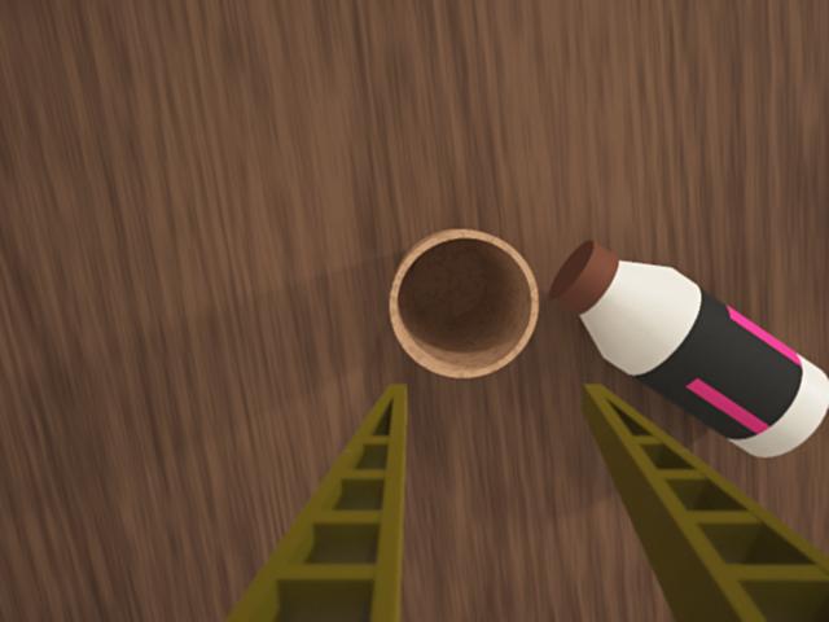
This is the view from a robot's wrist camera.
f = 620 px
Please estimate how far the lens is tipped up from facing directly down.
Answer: 10 degrees.
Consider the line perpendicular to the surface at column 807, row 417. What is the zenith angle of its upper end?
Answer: 5 degrees.
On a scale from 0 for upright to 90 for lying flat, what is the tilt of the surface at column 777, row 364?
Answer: 56 degrees.
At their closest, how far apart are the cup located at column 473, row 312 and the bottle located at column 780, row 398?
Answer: 20 millimeters.
